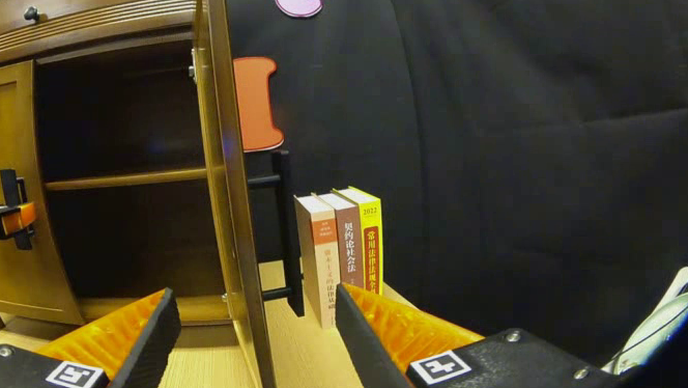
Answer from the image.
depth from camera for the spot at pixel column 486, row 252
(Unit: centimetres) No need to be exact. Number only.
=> 105
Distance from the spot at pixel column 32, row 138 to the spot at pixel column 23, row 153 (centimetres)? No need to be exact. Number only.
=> 3
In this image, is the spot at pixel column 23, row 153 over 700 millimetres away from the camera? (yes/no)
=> no
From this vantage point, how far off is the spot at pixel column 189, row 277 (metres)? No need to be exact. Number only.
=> 0.68
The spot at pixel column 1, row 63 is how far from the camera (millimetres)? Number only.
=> 276
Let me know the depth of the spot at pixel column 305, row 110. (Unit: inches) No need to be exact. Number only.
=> 40
